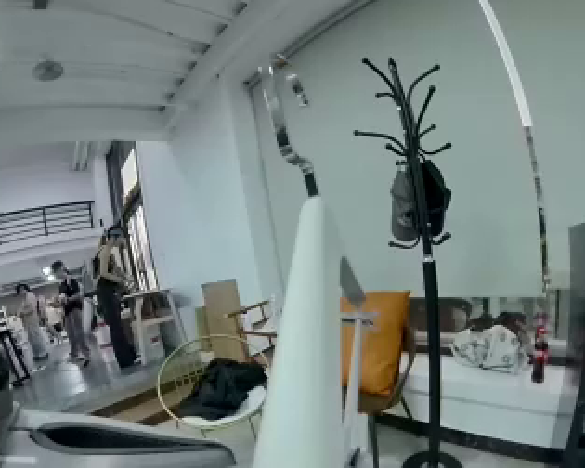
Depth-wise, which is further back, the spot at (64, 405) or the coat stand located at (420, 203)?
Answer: The spot at (64, 405) is farther.
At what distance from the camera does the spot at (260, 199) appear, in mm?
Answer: 2268 mm from the camera.
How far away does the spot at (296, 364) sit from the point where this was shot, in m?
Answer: Roughly 0.083 m.
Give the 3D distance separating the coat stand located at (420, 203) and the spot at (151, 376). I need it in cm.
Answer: Somewhere around 271.3 cm.
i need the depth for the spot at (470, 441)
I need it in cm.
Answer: The spot at (470, 441) sits about 98.1 cm away.
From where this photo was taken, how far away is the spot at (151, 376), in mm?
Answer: Around 2332 mm.
